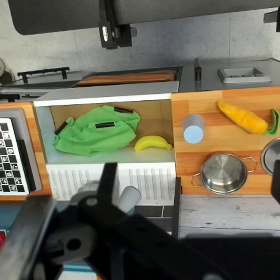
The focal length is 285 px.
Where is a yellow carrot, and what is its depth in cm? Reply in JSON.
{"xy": [244, 116], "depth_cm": 56.2}
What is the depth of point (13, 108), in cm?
69.5
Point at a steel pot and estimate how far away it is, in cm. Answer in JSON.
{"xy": [224, 173], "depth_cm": 65.1}
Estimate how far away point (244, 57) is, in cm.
108.9
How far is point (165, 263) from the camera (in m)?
0.074
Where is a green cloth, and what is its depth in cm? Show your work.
Location: (97, 132)
Edge pixels: (53, 144), (141, 118)
Span in pixels = sqrt((141 - 53)^2 + (144 - 118)^2) = 92 px
Real span: about 25.7 cm
Depth = focal length * real span / span in pixels = 285 * 25.7 / 92 = 79.6 cm
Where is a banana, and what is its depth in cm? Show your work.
Location: (153, 142)
Edge pixels: (135, 144), (167, 142)
Span in pixels = sqrt((167 - 135)^2 + (144 - 142)^2) = 32 px
Real span: about 8.6 cm
Depth = focal length * real span / span in pixels = 285 * 8.6 / 32 = 76.6 cm
